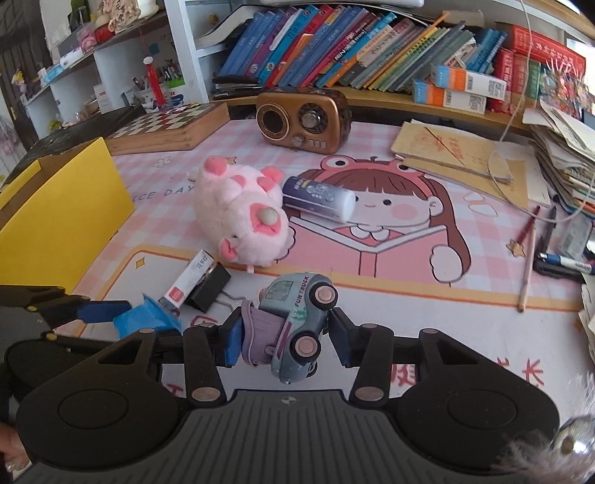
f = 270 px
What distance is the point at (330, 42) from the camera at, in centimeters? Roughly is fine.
44 centimeters.
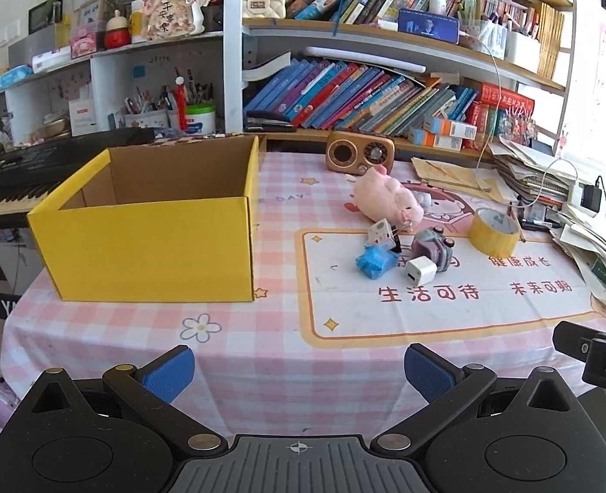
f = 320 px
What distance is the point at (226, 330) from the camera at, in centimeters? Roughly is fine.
30 centimeters.
